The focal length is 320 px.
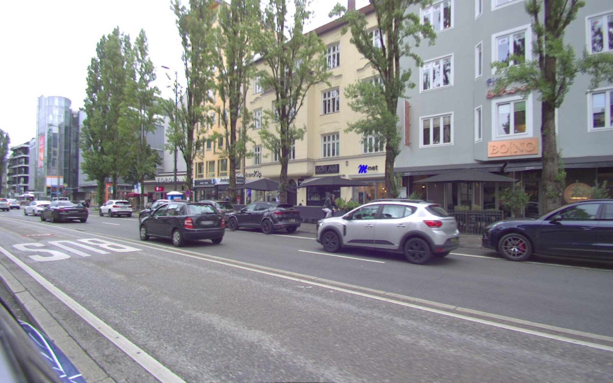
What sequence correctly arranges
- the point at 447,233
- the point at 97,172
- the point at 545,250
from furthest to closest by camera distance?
the point at 97,172, the point at 545,250, the point at 447,233

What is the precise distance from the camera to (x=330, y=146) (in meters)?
27.2

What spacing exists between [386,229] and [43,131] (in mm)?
87471

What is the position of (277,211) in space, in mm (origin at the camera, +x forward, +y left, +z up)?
(14675, 1119, -928)

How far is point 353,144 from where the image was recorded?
25397 mm

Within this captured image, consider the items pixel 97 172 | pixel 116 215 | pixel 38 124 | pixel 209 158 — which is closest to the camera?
pixel 116 215

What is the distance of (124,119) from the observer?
3687cm

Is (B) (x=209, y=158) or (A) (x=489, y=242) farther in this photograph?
(B) (x=209, y=158)

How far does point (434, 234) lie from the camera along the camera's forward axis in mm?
7394

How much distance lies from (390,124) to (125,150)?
39.5m

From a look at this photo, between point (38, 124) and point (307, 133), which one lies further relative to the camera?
point (38, 124)

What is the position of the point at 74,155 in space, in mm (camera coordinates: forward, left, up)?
(77321, 55061, 8193)

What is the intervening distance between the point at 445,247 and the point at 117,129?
4072 centimetres

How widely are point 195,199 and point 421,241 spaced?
3747cm

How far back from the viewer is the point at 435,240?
25.3ft

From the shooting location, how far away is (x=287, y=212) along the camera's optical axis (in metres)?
14.8

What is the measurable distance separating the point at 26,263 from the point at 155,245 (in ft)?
13.1

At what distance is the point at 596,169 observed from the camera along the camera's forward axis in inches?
627

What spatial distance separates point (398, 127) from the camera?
659 inches

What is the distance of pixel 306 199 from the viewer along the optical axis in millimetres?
28488

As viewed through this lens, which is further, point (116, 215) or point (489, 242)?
point (116, 215)

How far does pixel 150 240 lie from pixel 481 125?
19.2 meters

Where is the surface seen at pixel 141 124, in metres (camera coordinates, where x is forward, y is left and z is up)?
(36.84, 18.51, 7.41)
